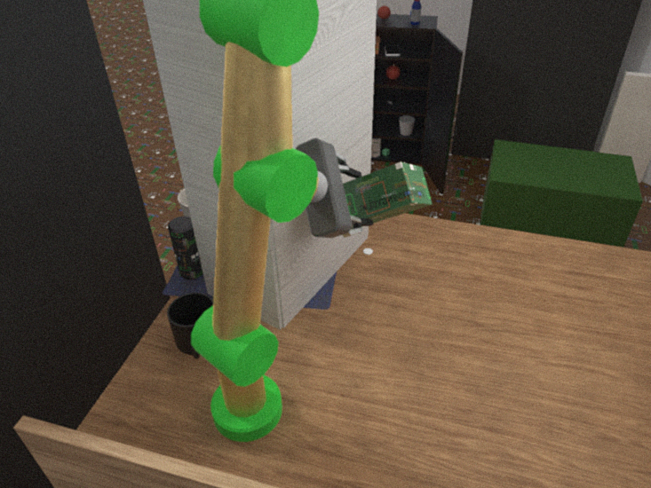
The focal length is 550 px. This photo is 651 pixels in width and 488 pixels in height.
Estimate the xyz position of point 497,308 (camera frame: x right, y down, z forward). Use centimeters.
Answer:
(33.9, 12.7, 108.5)

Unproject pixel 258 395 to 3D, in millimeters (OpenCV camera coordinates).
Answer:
(-104, 233, 856)

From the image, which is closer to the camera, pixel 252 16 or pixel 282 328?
pixel 252 16

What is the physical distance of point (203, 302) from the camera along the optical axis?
103.7 centimetres

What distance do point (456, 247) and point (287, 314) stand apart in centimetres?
42.4

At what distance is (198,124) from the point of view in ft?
2.79

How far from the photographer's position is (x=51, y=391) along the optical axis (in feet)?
4.41

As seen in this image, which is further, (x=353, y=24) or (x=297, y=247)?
(x=297, y=247)

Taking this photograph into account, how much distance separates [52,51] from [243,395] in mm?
844

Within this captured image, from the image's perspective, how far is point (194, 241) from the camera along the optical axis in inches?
43.85

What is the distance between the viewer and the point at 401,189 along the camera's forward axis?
2.772 feet

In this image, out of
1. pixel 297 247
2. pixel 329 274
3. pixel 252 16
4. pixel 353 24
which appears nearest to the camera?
pixel 252 16

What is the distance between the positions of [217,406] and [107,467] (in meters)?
0.18

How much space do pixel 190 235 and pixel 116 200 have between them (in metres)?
0.47

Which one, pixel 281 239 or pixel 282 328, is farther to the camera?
pixel 282 328

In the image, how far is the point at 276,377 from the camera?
3.186 feet

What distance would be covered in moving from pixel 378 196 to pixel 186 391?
467 millimetres

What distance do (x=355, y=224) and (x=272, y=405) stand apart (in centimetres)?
31.8

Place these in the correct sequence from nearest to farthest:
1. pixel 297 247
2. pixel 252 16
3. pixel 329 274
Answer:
pixel 252 16
pixel 297 247
pixel 329 274

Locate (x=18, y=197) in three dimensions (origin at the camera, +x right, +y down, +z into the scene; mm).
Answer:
(-631, -96, 1144)

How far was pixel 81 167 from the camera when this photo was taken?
1310 millimetres

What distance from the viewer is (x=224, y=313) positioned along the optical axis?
2.443 ft

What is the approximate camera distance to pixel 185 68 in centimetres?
79.7
